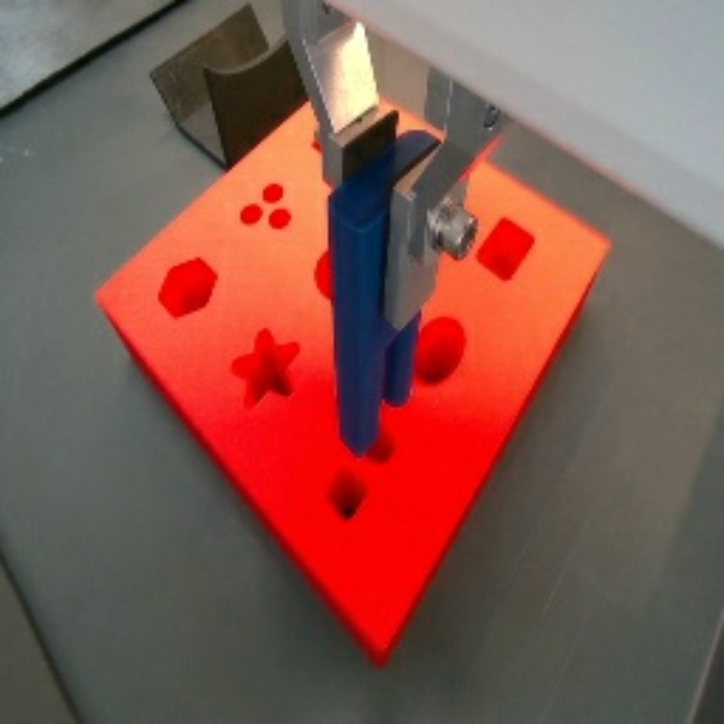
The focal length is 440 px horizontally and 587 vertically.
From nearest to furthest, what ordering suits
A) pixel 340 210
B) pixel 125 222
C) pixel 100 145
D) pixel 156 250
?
pixel 340 210 → pixel 156 250 → pixel 125 222 → pixel 100 145

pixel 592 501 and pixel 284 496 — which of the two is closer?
pixel 284 496

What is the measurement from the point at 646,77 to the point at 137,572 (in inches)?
10.79

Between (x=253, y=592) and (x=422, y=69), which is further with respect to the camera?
(x=422, y=69)

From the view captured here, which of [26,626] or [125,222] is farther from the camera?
[125,222]

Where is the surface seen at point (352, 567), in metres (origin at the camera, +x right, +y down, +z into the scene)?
(-0.001, 0.068, 0.198)

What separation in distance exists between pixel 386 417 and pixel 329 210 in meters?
0.117

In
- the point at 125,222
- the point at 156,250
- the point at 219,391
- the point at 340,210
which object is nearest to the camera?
the point at 340,210

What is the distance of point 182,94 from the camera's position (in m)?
0.411

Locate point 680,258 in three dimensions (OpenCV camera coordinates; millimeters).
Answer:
(247, -60, 331)

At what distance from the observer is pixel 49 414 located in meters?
0.292

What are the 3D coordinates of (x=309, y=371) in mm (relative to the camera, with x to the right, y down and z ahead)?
(-24, 3, 241)

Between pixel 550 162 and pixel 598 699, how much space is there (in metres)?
0.308

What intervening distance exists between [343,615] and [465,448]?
0.083 meters

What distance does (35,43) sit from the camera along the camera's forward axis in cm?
44.5

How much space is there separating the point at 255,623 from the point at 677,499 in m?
0.245

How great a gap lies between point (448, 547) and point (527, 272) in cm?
13.0

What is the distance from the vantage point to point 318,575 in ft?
0.647

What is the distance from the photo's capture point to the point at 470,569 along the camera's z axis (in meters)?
0.242

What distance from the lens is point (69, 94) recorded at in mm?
450

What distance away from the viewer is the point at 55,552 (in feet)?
0.832

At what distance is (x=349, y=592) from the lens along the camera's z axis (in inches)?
7.61

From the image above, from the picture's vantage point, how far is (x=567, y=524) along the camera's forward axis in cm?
25.1
